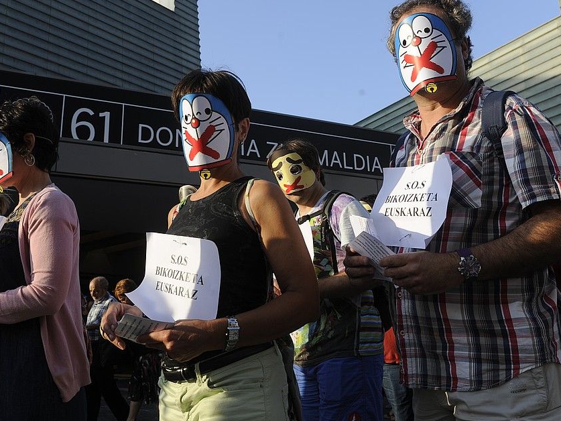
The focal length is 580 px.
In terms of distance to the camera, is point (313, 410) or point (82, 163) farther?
point (82, 163)

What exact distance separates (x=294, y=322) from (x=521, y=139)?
813 millimetres

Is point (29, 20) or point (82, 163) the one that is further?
point (29, 20)

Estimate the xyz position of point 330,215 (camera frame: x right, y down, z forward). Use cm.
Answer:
(26, 3, 302)

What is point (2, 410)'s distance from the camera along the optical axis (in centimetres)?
199

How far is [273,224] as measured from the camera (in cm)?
169

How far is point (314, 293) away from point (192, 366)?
0.40 metres

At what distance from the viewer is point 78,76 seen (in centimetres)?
1497

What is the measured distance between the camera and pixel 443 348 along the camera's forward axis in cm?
166

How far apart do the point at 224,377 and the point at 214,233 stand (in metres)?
0.41

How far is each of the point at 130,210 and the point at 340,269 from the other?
8303mm

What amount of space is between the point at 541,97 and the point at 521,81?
1.05 meters

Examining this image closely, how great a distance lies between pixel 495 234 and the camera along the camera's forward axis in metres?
1.67

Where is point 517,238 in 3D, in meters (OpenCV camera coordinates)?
(0.63, 0.08, 1.56)

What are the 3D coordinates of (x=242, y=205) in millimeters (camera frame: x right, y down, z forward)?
(-114, -15, 1747)

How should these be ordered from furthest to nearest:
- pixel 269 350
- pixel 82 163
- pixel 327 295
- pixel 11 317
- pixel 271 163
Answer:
pixel 82 163 > pixel 271 163 > pixel 327 295 > pixel 11 317 > pixel 269 350

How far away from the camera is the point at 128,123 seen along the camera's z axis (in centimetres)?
899

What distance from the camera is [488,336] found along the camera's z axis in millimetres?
1605

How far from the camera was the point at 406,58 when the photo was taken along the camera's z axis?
187 centimetres

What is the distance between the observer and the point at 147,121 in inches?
360

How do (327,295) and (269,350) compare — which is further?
(327,295)

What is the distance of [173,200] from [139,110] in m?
1.97

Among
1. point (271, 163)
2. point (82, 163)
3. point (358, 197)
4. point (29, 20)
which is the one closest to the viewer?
point (271, 163)
